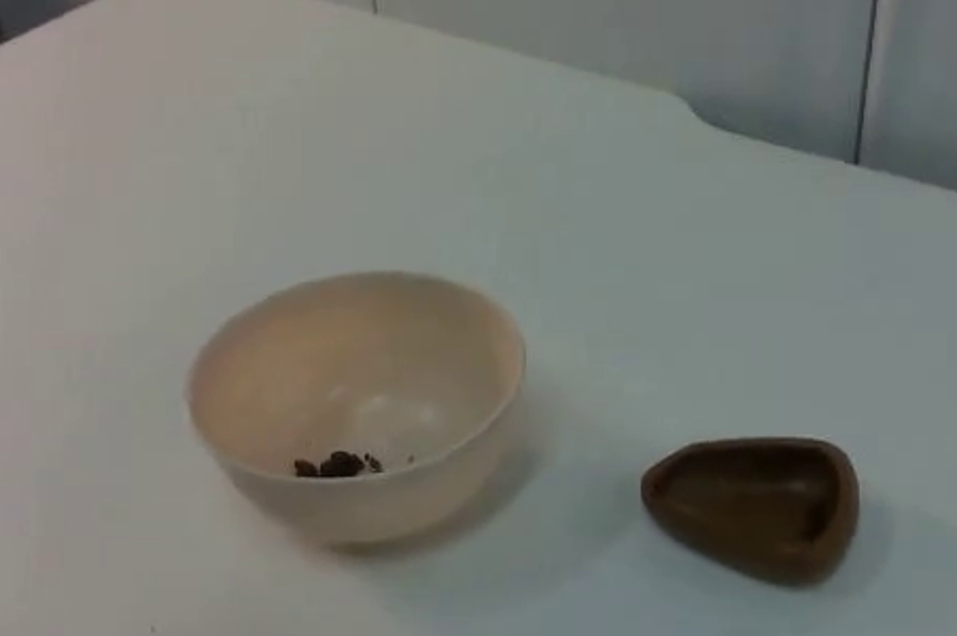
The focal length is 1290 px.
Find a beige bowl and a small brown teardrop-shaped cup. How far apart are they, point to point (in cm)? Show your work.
Beige bowl: pixel (391, 365), depth: about 62.7 cm
Small brown teardrop-shaped cup: pixel (764, 507), depth: about 57.4 cm
Offset in the image plane: about 18.7 cm
Depth offset = 62.7 - 57.4 = 5.3 cm
Total distance = sqrt(offset in the image plane^2 + depth offset^2) = sqrt(18.7^2 + 5.3^2) = 19.4 cm
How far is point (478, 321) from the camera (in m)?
0.60
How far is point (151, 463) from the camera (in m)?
0.62
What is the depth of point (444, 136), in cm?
85.6
